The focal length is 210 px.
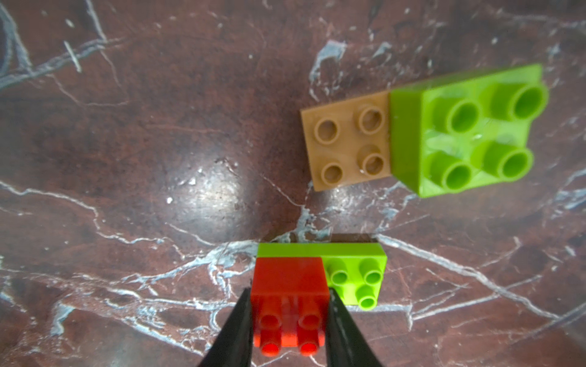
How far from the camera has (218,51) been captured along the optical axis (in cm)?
7.7

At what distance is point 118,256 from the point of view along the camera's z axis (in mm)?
110

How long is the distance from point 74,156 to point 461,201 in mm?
182

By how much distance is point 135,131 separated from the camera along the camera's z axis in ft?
0.284

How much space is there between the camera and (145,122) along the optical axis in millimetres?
85

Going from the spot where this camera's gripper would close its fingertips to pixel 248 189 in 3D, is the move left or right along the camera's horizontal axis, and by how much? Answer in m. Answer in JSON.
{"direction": "left", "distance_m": 0.019}

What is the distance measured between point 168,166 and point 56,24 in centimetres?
5.8

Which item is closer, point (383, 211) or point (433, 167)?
point (433, 167)

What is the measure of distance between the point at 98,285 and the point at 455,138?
179mm

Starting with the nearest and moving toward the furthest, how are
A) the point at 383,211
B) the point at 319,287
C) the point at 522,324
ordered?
the point at 319,287
the point at 383,211
the point at 522,324

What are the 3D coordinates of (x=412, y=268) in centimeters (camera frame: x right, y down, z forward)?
(7.1, 4.7, 11.7)

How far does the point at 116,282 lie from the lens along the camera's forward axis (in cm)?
11.6

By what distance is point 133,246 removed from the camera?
10.8cm

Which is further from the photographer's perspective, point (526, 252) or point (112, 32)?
point (526, 252)

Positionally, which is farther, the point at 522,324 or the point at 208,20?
the point at 522,324

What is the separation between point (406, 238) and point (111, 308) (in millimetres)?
175

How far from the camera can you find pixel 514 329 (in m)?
0.138

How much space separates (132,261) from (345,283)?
11.2cm

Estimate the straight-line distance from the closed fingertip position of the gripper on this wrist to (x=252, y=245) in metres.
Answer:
0.030

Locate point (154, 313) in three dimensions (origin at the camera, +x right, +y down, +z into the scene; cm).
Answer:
(-8.1, 7.6, 12.6)

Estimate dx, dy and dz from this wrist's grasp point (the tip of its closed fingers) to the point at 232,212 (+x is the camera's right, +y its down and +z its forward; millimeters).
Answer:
(-28, -36, 6)

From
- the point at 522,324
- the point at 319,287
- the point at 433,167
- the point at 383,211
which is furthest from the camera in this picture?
the point at 522,324

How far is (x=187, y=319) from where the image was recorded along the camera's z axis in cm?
12.8

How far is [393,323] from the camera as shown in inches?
5.24

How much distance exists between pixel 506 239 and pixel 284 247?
12.0 centimetres

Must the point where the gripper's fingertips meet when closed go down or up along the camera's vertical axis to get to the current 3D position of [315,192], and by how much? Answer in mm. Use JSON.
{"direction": "up", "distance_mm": 45}

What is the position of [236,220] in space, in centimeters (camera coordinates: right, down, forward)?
(-2.6, 1.9, 10.3)
